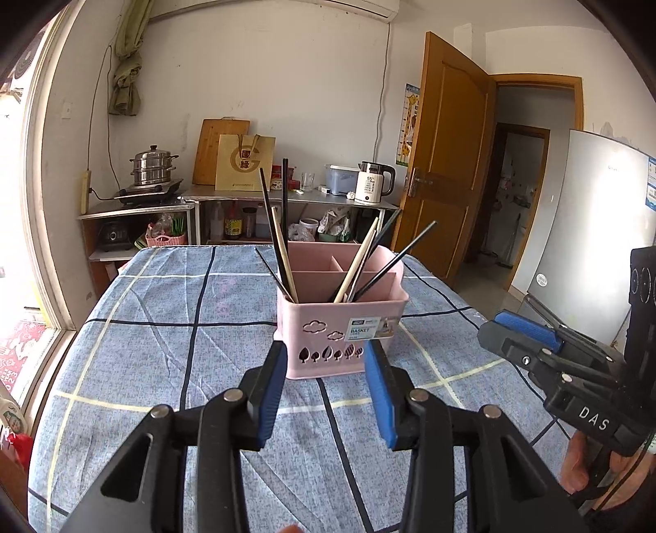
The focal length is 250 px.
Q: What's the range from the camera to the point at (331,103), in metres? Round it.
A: 1.37
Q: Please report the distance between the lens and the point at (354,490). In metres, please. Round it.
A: 0.17
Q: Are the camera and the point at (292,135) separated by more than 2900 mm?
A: nope
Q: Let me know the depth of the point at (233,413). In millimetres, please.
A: 68
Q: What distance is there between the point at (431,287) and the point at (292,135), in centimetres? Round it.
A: 136
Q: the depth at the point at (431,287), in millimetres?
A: 557
